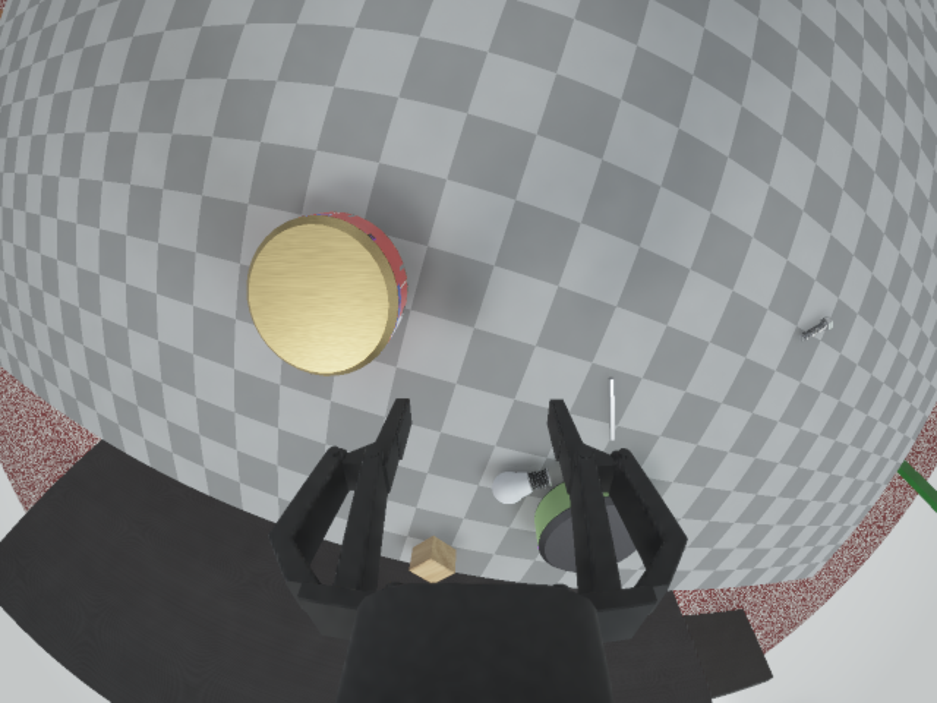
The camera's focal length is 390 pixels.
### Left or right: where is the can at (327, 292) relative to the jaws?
To center on the can at (327, 292), the arm must translate left.

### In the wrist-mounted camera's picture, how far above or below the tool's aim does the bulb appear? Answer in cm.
To line the gripper up with the bulb in its own frame, it must move 8.3 cm down.

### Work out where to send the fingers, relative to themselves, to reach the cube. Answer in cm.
Along the gripper's own axes, the cube is offset from the fingertips by 3.3 cm to the left, 15.8 cm down and 3.0 cm forward.

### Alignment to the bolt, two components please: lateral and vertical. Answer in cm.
Getting the TCP in line with the bolt takes 25.3 cm to the right and 2.8 cm up.

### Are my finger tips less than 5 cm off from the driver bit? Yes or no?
No.

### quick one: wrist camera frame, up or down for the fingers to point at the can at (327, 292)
In the wrist camera image, pointing straight at the can at (327, 292) requires the gripper to move up.

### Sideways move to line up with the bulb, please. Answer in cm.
The left-right offset of the bulb with respect to the end effector is 2.7 cm to the right.

